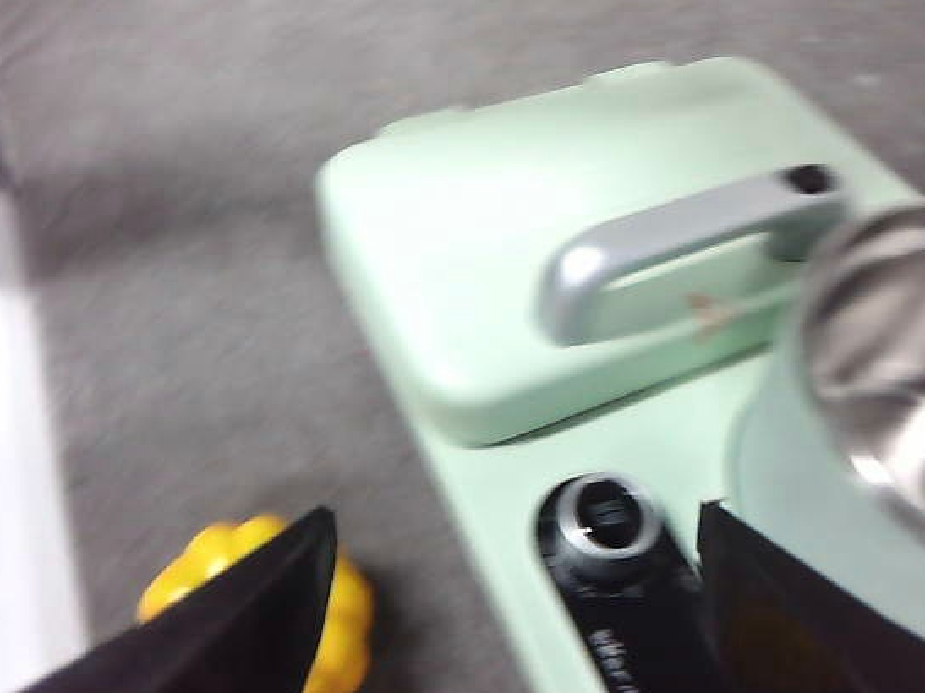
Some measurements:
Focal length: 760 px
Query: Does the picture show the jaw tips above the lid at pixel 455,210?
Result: no
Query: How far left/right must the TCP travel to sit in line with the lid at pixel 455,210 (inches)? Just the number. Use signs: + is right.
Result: -1.1
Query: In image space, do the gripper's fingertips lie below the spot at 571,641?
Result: no
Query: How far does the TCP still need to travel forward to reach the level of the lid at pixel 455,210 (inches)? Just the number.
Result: 9.2
